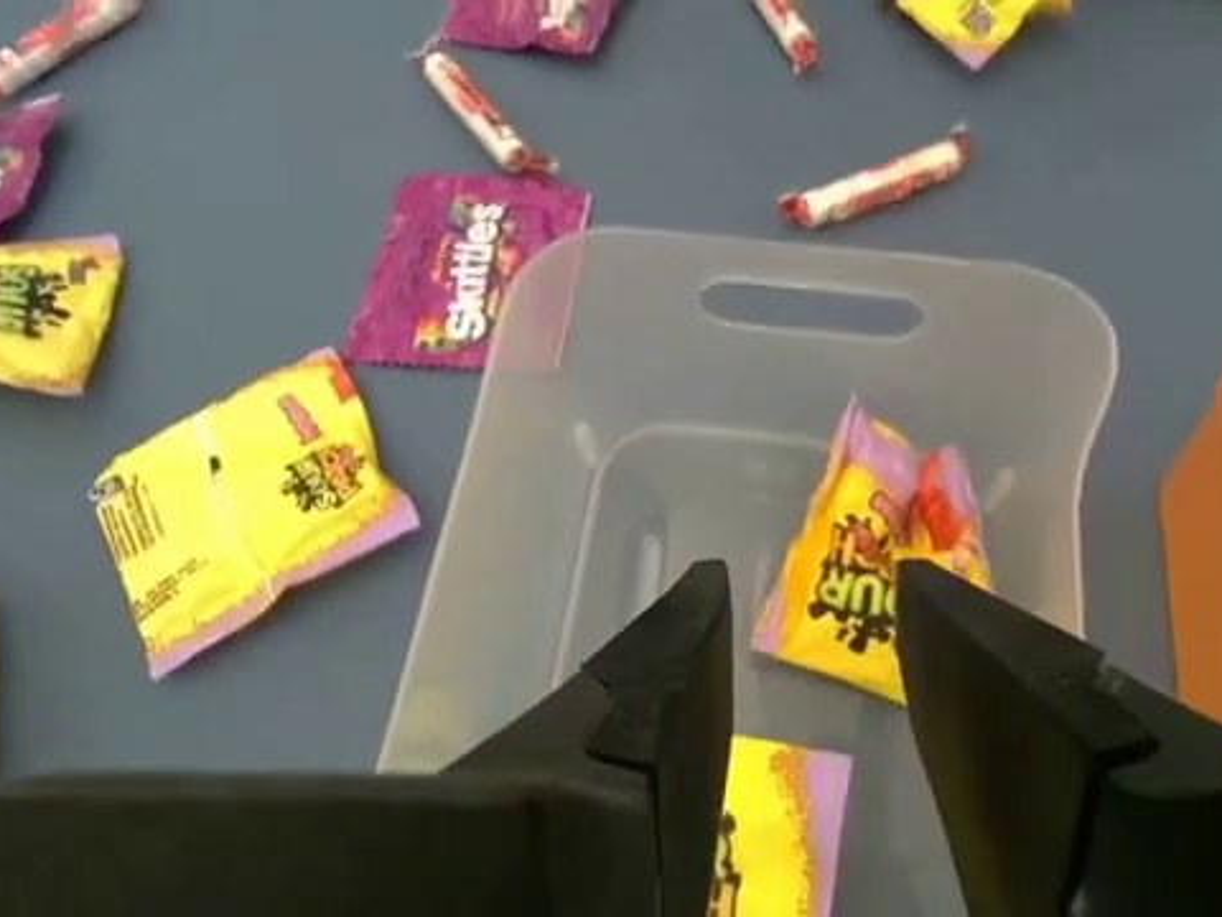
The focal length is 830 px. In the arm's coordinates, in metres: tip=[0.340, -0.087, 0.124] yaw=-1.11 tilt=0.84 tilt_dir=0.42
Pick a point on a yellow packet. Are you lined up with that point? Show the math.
Yellow packet: pixel (8, 301)
Going straight down, the gripper lands at: (754, 745)
Offset right in the image ≈ -0.237 m
Offset up in the image ≈ 0.133 m
Image right, in the arm's axes = (cos(yaw), sin(yaw)) = (cos(-1.11), sin(-1.11)) = (0.445, -0.896)
Image up, in the arm's axes = (-sin(yaw), cos(yaw)) = (0.896, 0.445)
Move = offset right * image right + offset up * image up = -0.237 * (0.445, -0.896) + 0.133 * (0.896, 0.445) = (0.014, 0.272) m
Target = tip + move = (0.340, -0.087) + (0.014, 0.272) = (0.354, 0.185) m
Distance to move = sqrt(0.014^2 + 0.272^2) = 0.272 m
Lined up (within 0.02 m)? 0.272 >= 0.02, so no
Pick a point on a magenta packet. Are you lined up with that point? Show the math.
Magenta packet: pixel (474, 225)
Going straight down, the gripper lands at: (754, 745)
Offset right in the image ≈ -0.098 m
Offset up in the image ≈ 0.179 m
Image right, in the arm's axes = (cos(yaw), sin(yaw)) = (cos(-1.11), sin(-1.11)) = (0.445, -0.896)
Image up, in the arm's axes = (-sin(yaw), cos(yaw)) = (0.896, 0.445)
Move = offset right * image right + offset up * image up = -0.098 * (0.445, -0.896) + 0.179 * (0.896, 0.445) = (0.117, 0.167) m
Target = tip + move = (0.340, -0.087) + (0.117, 0.167) = (0.457, 0.080) m
Distance to move = sqrt(0.117^2 + 0.167^2) = 0.204 m
Lined up (within 0.02 m)? 0.204 >= 0.02, so no
